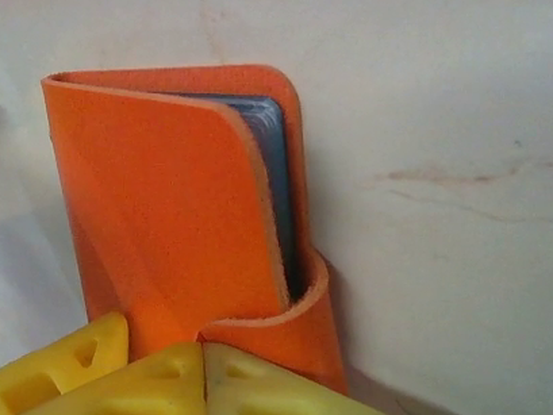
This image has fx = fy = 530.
In the plane perpendicular to the gripper's axis, the tool must move to align with the blue credit card at column 260, row 112 by 1 cm to the right and 4 cm up.
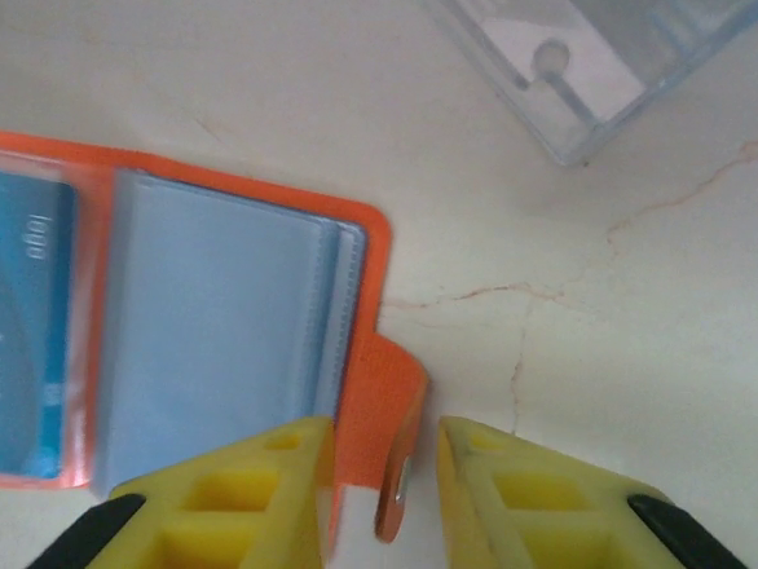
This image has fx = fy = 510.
In the plane perpendicular to the gripper's axis, the tool must move to align with the teal-blue credit card at column 20, row 214 by 9 cm to the left and 2 cm up.
